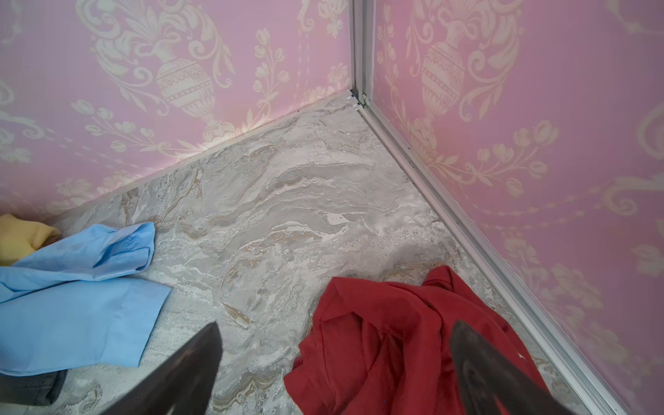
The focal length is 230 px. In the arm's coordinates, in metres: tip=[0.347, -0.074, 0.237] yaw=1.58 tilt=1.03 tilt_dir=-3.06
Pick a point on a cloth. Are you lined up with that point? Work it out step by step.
Cloth: pixel (374, 363)
Where the gripper would land if lowered vertically: (351, 349)
Gap right in the image ≈ 0.022 m
Gap up in the image ≈ -0.012 m
Image right, in the arm's axes = (cos(yaw), sin(yaw)) = (cos(1.58), sin(1.58)) = (-0.009, 1.000)
Image up, in the arm's axes = (-sin(yaw), cos(yaw)) = (-1.000, -0.009)
Move = gap right × image right + gap up × image up = 0.022 × (-0.009, 1.000) + (-0.012) × (-1.000, -0.009) = (0.012, 0.022) m
Goal = tip + move = (0.347, -0.074) + (0.012, 0.022) = (0.359, -0.052) m
Length of the move = √(0.012² + 0.022²) = 0.025 m
Lined up (within 0.02 m)? 0.025 ≥ 0.02, so no
